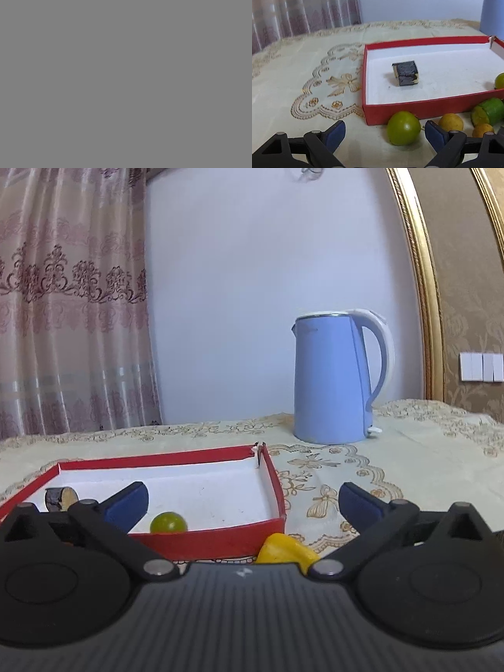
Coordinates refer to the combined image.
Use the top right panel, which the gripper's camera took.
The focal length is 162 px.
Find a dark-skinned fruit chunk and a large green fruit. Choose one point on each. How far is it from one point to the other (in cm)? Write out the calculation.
Dark-skinned fruit chunk: pixel (405, 72), depth: about 22.6 cm
Large green fruit: pixel (404, 127), depth: about 14.9 cm
Difference across the image: about 5.8 cm
Depth difference = 22.6 - 14.9 = 7.7 cm
Straight-line distance = sqrt(difference across the image^2 + depth difference^2) = sqrt(5.8^2 + 7.7^2) = 9.6 cm
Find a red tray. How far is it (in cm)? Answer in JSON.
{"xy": [430, 106], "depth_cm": 17.2}
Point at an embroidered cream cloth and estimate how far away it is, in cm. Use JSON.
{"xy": [289, 81], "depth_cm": 29.3}
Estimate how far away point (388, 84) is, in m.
0.253
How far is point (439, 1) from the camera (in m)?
1.006
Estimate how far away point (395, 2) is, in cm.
112.0
